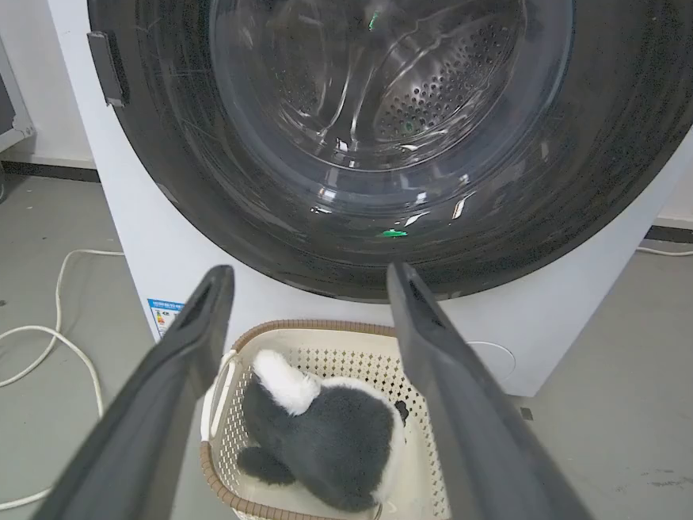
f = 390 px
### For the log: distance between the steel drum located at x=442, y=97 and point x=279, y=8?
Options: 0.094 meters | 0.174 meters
0.174 meters

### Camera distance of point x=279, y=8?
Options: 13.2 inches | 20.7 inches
13.2 inches

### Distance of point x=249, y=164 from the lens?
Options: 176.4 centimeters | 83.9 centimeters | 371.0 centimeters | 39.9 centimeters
39.9 centimeters

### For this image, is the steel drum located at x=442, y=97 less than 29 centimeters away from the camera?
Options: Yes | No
No

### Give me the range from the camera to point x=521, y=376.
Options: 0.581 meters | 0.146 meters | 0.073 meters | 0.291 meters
0.581 meters

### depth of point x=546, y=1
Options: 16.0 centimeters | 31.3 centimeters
31.3 centimeters

